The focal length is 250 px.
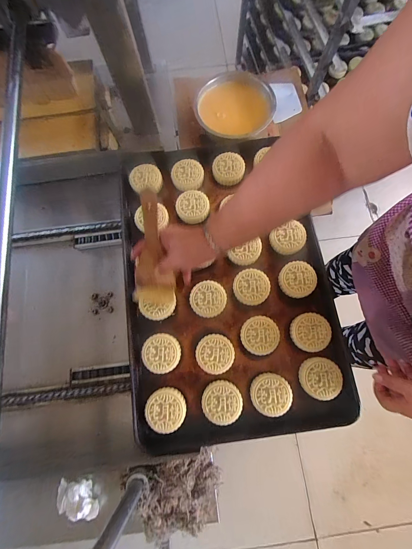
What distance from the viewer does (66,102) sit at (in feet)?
1.967

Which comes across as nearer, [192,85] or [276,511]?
[192,85]

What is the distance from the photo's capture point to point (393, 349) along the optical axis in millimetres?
580

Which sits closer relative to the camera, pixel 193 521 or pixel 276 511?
pixel 193 521

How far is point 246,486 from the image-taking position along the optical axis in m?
1.151

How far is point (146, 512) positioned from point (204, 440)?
0.146m

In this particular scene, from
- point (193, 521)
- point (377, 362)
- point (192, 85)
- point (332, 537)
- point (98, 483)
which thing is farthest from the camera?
point (332, 537)

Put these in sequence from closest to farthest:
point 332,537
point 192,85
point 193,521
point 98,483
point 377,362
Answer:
point 193,521, point 98,483, point 377,362, point 192,85, point 332,537

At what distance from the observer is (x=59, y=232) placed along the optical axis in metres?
0.574

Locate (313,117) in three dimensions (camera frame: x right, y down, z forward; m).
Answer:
(0.129, -0.187, 0.301)

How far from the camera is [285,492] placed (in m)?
1.123

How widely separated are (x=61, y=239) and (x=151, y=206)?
33.0 centimetres

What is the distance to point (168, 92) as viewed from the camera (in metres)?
0.753

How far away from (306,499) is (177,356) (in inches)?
44.15

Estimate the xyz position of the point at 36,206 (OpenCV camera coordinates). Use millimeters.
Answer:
(-406, -165, 607)

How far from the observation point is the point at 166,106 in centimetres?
76.4

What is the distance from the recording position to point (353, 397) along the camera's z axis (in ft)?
1.483

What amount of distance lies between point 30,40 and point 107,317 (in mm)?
534

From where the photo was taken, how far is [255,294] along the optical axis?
1.620 feet

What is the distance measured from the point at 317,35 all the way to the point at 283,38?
158 millimetres

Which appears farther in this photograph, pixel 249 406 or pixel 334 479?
pixel 334 479

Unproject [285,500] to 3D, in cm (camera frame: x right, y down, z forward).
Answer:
(34.7, 98.0, 109.6)

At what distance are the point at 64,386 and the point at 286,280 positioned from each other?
48.9 cm
